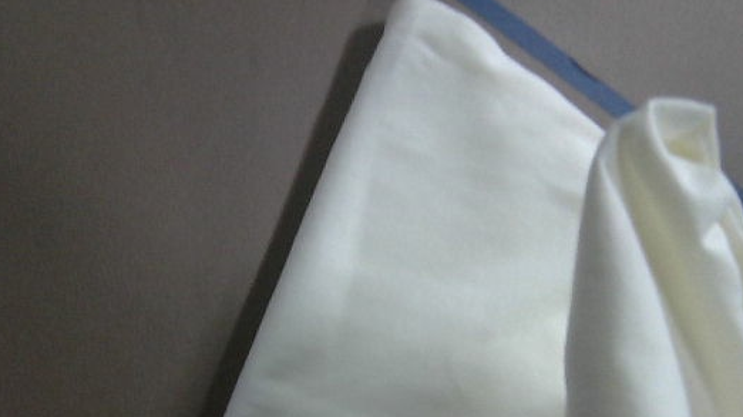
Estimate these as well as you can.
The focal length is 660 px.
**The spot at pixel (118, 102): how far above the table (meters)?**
Approx. 0.000 m.

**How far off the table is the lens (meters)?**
Approx. 0.181 m.

